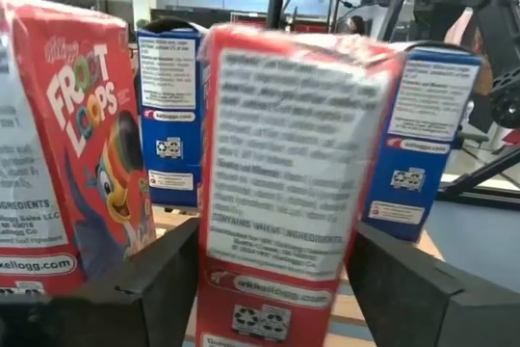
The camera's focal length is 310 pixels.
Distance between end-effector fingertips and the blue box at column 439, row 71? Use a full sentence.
The gap from the gripper tips to the blue box at column 439, row 71 is around 12.8 centimetres.

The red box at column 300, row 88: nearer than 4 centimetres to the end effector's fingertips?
no

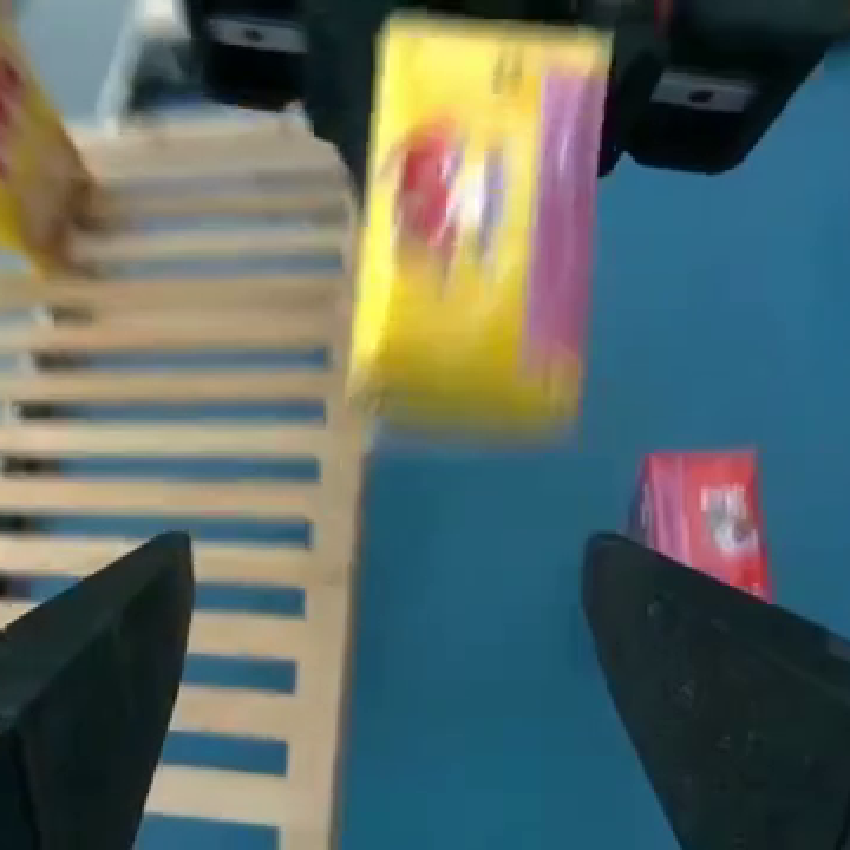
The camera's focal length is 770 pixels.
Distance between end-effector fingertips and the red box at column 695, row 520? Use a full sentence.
The gap from the gripper tips to the red box at column 695, row 520 is around 25.0 centimetres.

